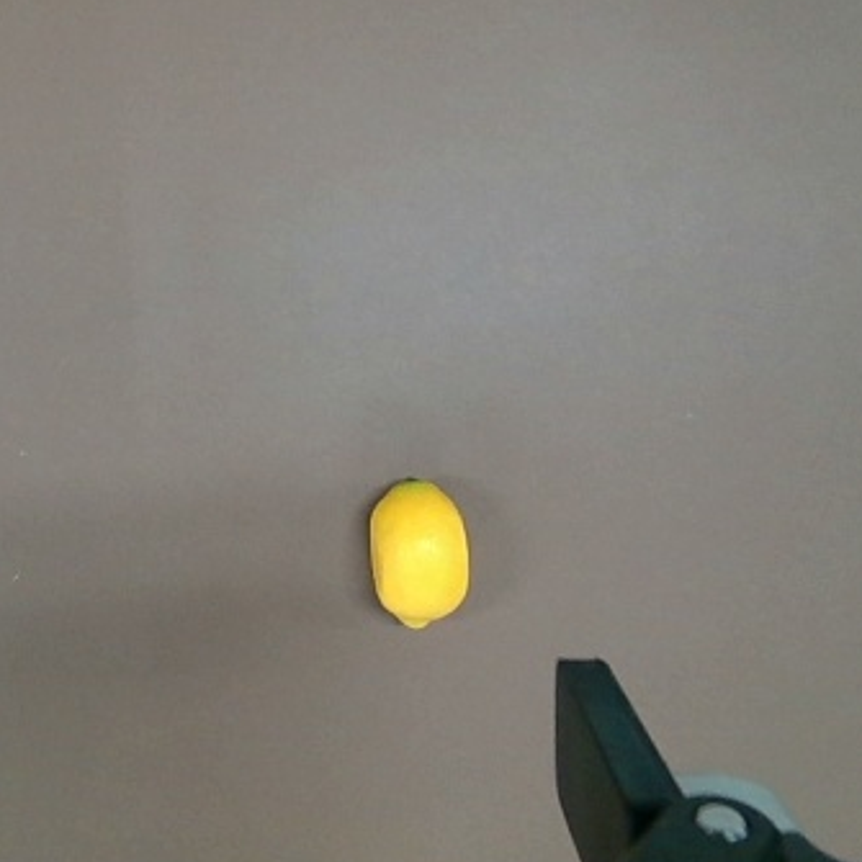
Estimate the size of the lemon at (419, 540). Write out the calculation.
Real span ≈ 8.9 cm
Edge pixels: (419, 482), (419, 626)
Span in the image = 626 - 482 = 144 px
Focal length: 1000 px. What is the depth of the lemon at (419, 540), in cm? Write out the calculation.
Distance from the camera = focal length * real span / span in the image = 1000 * 8.9 / 144 = 61.8 cm
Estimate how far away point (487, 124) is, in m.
0.669
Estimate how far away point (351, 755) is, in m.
0.658
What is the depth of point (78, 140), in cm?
67.3
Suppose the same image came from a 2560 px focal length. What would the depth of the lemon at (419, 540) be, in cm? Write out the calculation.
Distance from the camera = focal length * real span / span in the image = 2560 * 8.9 / 144 = 158.2 cm
